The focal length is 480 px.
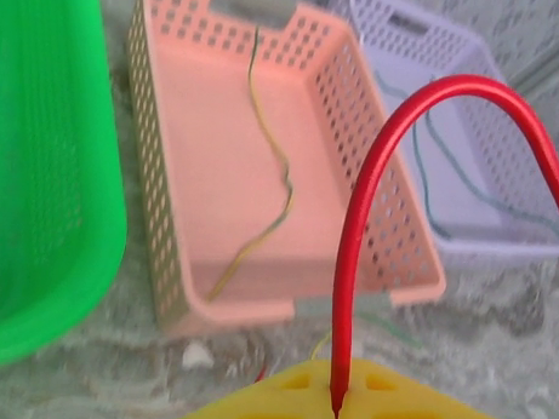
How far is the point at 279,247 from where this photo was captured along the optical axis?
0.402 meters

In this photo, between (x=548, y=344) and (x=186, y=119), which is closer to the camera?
(x=186, y=119)

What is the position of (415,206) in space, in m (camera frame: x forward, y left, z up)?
(0.388, -0.113, 0.003)

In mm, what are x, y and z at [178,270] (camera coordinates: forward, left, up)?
(277, 56, -35)

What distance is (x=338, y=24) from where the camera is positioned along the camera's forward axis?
1.541ft

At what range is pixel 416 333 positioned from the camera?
433mm

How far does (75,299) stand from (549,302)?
21.87 inches

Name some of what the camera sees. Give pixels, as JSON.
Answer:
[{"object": "red cable", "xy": [468, 84]}]

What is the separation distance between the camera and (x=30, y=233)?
303 mm

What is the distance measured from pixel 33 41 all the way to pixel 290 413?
0.349 m

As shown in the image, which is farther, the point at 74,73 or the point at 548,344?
the point at 548,344

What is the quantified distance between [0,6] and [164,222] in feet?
0.742

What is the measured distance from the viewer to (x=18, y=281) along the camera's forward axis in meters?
0.295

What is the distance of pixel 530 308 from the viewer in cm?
53.8

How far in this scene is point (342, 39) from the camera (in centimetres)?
47.8

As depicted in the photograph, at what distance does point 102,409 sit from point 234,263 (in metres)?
0.132

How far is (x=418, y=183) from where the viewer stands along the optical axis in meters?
0.543

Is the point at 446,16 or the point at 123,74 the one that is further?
the point at 446,16
